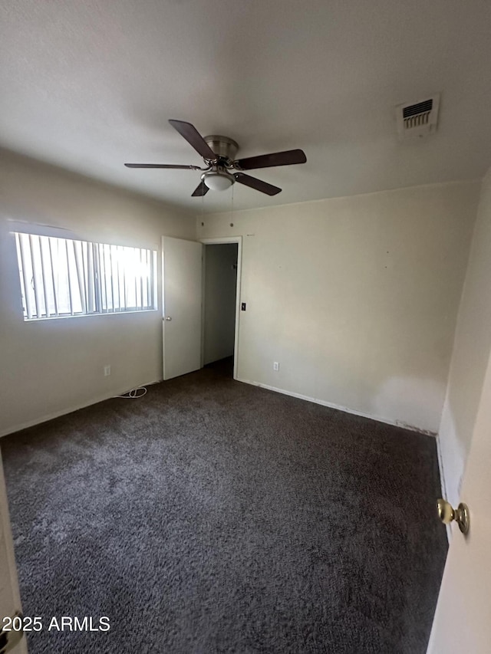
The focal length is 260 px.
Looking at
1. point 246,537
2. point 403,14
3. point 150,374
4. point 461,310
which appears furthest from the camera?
point 150,374

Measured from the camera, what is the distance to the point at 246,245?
364 cm

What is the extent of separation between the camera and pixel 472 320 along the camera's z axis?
204cm

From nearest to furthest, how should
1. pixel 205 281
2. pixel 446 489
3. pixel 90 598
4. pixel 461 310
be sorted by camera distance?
pixel 90 598 < pixel 446 489 < pixel 461 310 < pixel 205 281

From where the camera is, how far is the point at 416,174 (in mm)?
2293

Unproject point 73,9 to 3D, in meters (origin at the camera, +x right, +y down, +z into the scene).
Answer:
(-0.66, -1.22, 1.01)

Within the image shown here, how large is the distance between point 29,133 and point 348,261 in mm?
2999

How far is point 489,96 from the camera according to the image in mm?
1331

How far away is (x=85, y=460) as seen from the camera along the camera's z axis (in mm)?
2160

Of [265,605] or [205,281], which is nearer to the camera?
[265,605]

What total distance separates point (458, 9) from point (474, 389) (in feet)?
6.17

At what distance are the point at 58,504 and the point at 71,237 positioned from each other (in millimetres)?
2348

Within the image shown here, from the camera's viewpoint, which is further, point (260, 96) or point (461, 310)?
point (461, 310)

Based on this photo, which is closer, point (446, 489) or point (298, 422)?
point (446, 489)

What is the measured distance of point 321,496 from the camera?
6.24ft

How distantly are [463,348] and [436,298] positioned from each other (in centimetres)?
60

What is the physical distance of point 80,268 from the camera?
2830 mm

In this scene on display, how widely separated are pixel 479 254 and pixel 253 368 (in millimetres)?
2746

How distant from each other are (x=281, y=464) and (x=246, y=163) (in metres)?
2.28

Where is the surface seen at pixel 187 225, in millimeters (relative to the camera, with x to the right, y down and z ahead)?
(-874, -1540, 3984)

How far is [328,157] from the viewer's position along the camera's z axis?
6.68 ft

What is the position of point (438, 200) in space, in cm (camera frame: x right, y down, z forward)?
(181, -119, 248)

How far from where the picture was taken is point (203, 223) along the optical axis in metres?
4.07
